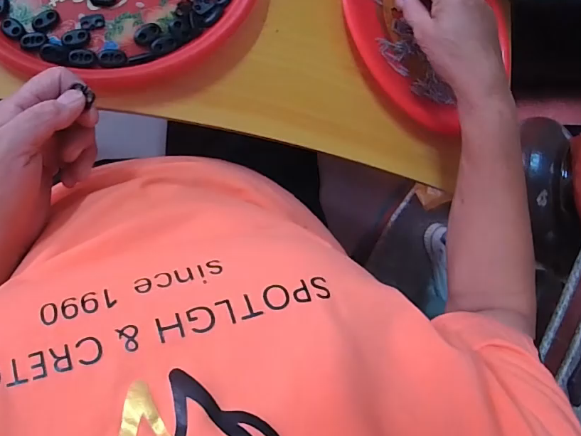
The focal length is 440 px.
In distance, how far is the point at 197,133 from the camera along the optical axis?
0.494 meters

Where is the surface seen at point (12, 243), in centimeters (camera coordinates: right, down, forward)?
(-15.9, 1.0, 21.7)

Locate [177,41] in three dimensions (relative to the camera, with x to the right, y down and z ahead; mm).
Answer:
(-82, -142, 318)

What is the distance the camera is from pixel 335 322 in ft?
0.618

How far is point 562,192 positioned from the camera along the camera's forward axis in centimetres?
82.7

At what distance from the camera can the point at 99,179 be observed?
294 millimetres

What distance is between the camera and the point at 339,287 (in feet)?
0.668

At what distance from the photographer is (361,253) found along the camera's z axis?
107.9 centimetres

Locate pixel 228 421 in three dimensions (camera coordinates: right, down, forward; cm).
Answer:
(-2.1, 7.5, 14.8)

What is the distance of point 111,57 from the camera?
299 mm

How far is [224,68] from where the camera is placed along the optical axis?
34.4 centimetres

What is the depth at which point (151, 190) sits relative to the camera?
0.878 feet
